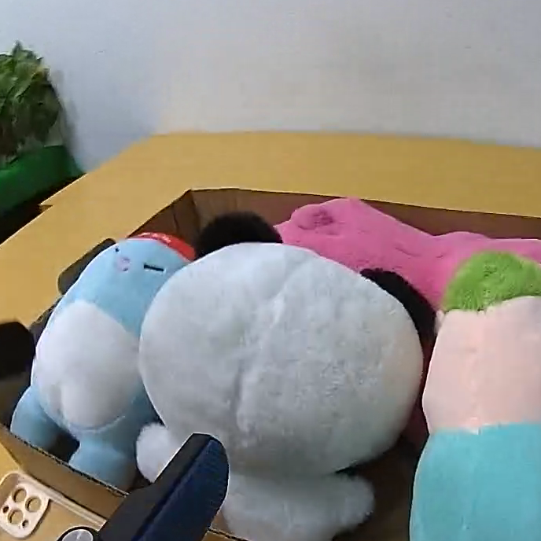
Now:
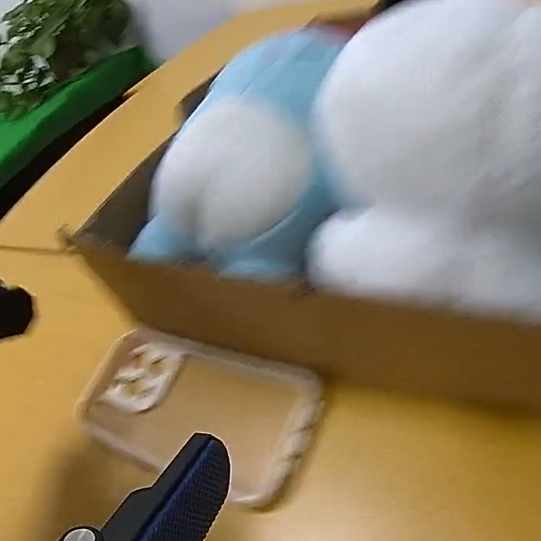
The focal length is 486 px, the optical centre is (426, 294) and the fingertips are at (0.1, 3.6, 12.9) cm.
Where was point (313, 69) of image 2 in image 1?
[158, 277]
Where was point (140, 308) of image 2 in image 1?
[21, 456]
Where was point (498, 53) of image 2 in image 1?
[247, 334]
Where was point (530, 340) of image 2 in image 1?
out of view
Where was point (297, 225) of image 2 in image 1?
[128, 424]
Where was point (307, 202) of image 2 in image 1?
[133, 409]
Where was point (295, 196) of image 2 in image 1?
[125, 403]
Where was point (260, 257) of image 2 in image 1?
[103, 443]
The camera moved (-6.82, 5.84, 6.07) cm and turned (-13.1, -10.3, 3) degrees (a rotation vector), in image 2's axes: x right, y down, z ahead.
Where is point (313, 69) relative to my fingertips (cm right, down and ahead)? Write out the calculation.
Match in image 1: (158, 277)
Lens distortion: too large to triangulate
Estimated depth ≈ 24.6 cm
Right of the camera ≈ -6.3 cm
Down from the camera ≈ -12.6 cm
From the fingertips = (right, down, depth) − fingertips = (-6.3, -12.6, 24.6) − (0.1, 3.6, 12.9) = (-6.4, -16.2, 11.7) cm
Would closing now pinch that exact spot? no
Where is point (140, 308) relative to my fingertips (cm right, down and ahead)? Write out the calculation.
Match in image 1: (21, 456)
Lens distortion: too large to triangulate
Estimated depth ≈ 25.3 cm
Right of the camera ≈ -17.0 cm
Down from the camera ≈ 0.9 cm
From the fingertips = (right, down, depth) − fingertips = (-17.0, 0.9, 25.3) − (0.1, 3.6, 12.9) = (-17.1, -2.7, 12.4) cm
Would closing now pinch that exact spot? no
